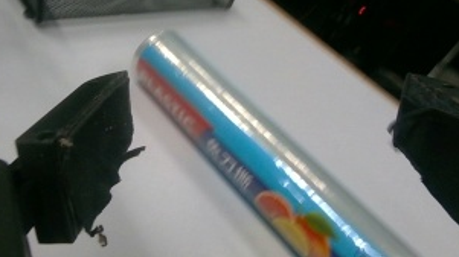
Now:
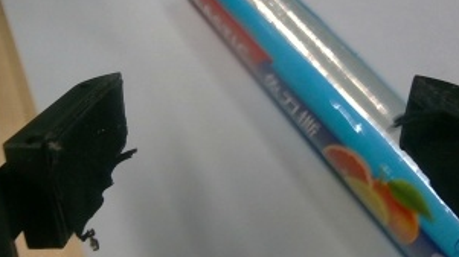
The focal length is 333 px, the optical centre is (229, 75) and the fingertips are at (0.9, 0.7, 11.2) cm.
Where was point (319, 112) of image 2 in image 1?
[251, 167]
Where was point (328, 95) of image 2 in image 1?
[258, 152]
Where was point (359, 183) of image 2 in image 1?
[283, 221]
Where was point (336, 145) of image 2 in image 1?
[266, 191]
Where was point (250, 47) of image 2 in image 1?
[195, 119]
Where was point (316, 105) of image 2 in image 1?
[249, 161]
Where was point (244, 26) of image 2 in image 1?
[190, 103]
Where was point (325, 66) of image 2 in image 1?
[255, 131]
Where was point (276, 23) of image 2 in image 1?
[216, 100]
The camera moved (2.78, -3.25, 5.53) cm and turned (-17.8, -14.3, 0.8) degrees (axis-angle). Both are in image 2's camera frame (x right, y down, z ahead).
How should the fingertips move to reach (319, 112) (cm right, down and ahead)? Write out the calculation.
In image 1: (251, 167)
Lens distortion: small
With the camera's turn undone = (251, 167) rotated by (17.8, 14.3, -0.8) degrees = (337, 62)
Shift in y = 62 − 112 = -50 px
Pixels from centre = 62 − 75 = -13 px
Depth = (focal length × move down − pixels from centre × move ahead) / shift = (333 × (-3.25) − (-13) × 5.53) / (-50) = (-1082.25 − (-71.89)) / (-50) = -1010.36 / (-50) = 20.2 cm
Right of the camera = (x − centre x) × depth / focal length = (319 − 229) × 20.2 / 333 = 5.5 cm
Down from the camera = (y − centre y) × depth / focal length = (112 − 75) × 20.2 / 333 = 2.2 cm
From the fingertips = (right, down, depth) − fingertips = (5.5, 2.2, 20.2) − (0.9, 0.7, 11.2) = (4.6, 1.5, 9.0) cm
Between the fingers? no
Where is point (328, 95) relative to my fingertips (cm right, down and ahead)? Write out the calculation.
In image 1: (258, 152)
Lens distortion: small
With the camera's turn undone = (258, 152) rotated by (17.8, 14.3, -0.8) degrees = (345, 47)
Shift in y = 47 − 95 = -48 px
Pixels from centre = 47 − 75 = -28 px
Depth = (focal length × move down − pixels from centre × move ahead) / shift = (333 × (-3.25) − (-28) × 5.53) / (-48) = (-1082.25 − (-154.84)) / (-48) = -927.41 / (-48) = 19.3 cm
Right of the camera = (x − centre x) × depth / focal length = (328 − 229) × 19.3 / 333 = 5.7 cm
Down from the camera = (y − centre y) × depth / focal length = (95 − 75) × 19.3 / 333 = 1.2 cm
From the fingertips = (right, down, depth) − fingertips = (5.7, 1.2, 19.3) − (0.9, 0.7, 11.2) = (4.8, 0.5, 8.1) cm
Between the fingers? no
